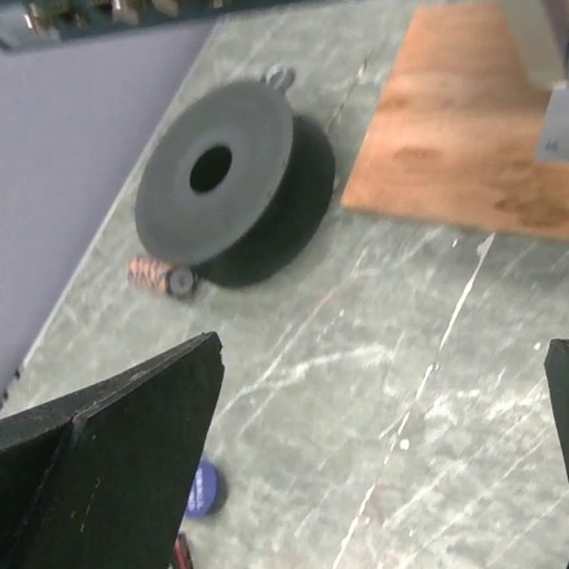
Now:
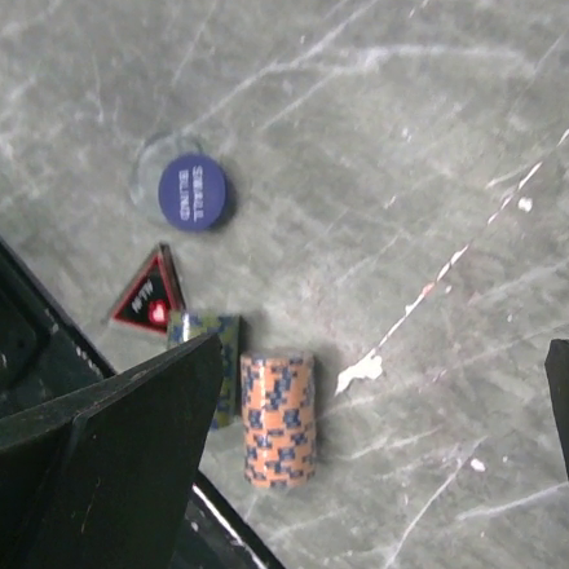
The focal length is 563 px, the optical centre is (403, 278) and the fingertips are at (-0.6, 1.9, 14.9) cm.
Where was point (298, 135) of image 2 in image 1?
[261, 432]
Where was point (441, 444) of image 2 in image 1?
out of view
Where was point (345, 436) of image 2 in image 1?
out of view
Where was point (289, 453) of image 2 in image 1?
out of view
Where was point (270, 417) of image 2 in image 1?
out of view
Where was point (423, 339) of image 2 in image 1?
[357, 565]
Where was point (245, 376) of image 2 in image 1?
out of view
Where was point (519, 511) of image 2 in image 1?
out of view
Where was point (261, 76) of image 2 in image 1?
[237, 399]
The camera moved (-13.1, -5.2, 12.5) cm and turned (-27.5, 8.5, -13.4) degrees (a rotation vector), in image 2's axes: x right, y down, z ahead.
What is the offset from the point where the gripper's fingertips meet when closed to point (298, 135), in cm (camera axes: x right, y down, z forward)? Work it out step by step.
Match in image 1: (261, 432)
Lens distortion: small
Corrected for the turn = (261, 432) rotated by (27.5, -8.5, 13.4) degrees = (166, 109)
Disparity in x = 166 - 298 = -132 px
Pixels from centre = 166 - 403 = -237 px
Depth = (focal length * move right - pixels from centre * move ahead) / disparity = (563 * (-13.1) - (-237) * 12.5) / (-132) = (-7375.3 - (-2962.5)) / (-132) = -4412.8 / (-132) = 33.4 cm
Right of the camera = (x - centre x) * depth / focal length = (298 - 403) * 33.4 / 563 = -6.2 cm
Down from the camera = (y - centre y) * depth / focal length = (135 - 278) * 33.4 / 563 = -8.5 cm
Offset = (right, down, depth) - fingertips = (-6.2, -8.5, 33.4) - (-0.6, 1.9, 14.9) = (-5.6, -10.4, 18.5) cm
Would closing now pinch that exact spot? no
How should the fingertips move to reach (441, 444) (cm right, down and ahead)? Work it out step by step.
Match in image 1: out of view, so can't triangulate
Depth by eye: about 31.0 cm
Right of the camera = (x - centre x) * depth / focal length = (441 - 403) * 31.0 / 563 = 2.1 cm
Down from the camera = (y - centre y) * depth / focal length = (444 - 278) * 31.0 / 563 = 9.1 cm
Offset = (right, down, depth) - fingertips = (2.1, 9.1, 31.0) - (-0.6, 1.9, 14.9) = (2.7, 7.2, 16.1) cm
Would closing now pinch that exact spot? no
